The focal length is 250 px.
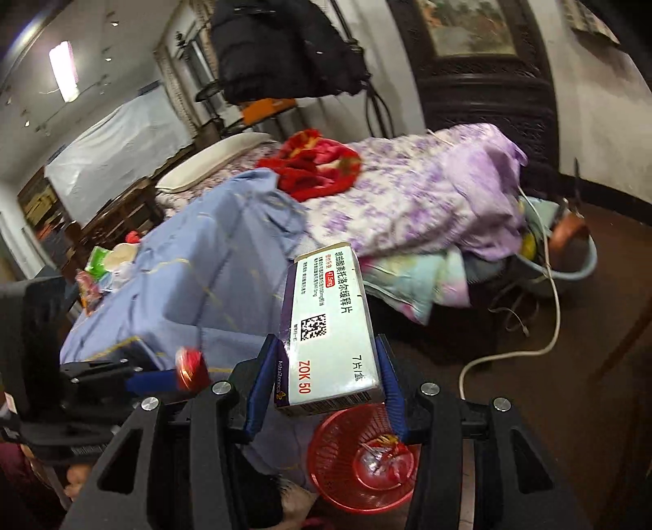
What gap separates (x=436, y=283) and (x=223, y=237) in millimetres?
378

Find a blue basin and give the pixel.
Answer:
(571, 261)

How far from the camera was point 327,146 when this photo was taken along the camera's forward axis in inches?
35.95

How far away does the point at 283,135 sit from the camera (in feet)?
5.59

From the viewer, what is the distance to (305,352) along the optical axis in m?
0.11

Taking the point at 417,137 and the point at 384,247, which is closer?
the point at 384,247

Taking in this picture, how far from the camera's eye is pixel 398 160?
76.7 centimetres

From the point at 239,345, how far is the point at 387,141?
0.89 metres

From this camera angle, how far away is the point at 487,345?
0.54 meters

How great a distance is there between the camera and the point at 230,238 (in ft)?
1.48

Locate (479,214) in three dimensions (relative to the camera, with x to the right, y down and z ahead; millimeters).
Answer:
(218, -90, 308)

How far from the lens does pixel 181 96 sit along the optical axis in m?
2.10

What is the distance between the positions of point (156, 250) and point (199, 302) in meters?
0.15

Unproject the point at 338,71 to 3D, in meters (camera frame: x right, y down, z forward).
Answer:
(0.044, -0.852, 0.783)

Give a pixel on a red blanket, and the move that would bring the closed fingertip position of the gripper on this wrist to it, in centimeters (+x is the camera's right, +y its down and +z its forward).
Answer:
[314, 163], offset (-5.0, -45.0, 72.3)

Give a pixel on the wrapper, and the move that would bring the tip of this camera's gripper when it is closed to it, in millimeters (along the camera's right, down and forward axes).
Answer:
[192,367], offset (-100, 29, 26)

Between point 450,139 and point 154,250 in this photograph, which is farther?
point 450,139

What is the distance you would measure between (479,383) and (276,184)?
0.70 m

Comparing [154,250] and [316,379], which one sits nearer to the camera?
[316,379]

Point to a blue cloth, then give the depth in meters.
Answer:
(196, 277), 0.314 meters

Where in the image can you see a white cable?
(531, 353)

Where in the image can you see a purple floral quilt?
[408,196]

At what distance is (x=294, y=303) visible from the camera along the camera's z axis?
0.13 metres
